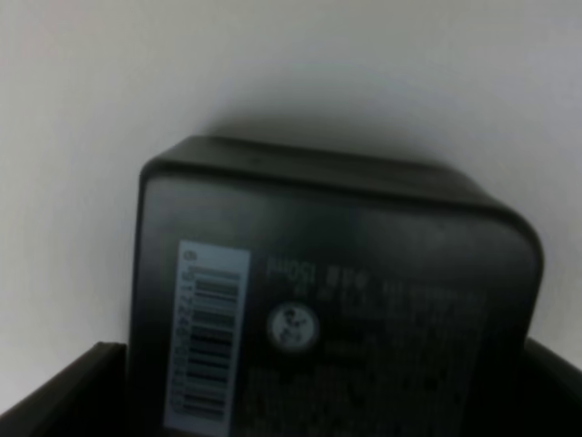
From where this photo was taken, how far away is the spot at pixel (144, 262) (mm)? No need to be exact.
=> 84
Report the depth value at the spot at pixel (325, 152). [mm] No need to be exact.
=> 111
Compute the depth of the spot at pixel (347, 421) in camera coordinates. [mm] No need to be exact.
=> 89
What is the true 3D distance from the spot at pixel (325, 152) to the spot at pixel (347, 421) (mm)? No need to be exact.
=> 51
Is the spot at pixel (297, 163) nearer than 200 mm to the camera or not? Return a boolean.
=> true
how far away is the spot at pixel (236, 362) from the camera in this shot
[mm] No need to be exact.
=> 87
If I'm looking through this camera, how far away is the spot at pixel (67, 15) (mm)? No need to be exact.
=> 104
I'm wondering how far the spot at pixel (236, 362) is from the spot at pixel (426, 370). [mm] No need to be exact.
=> 30
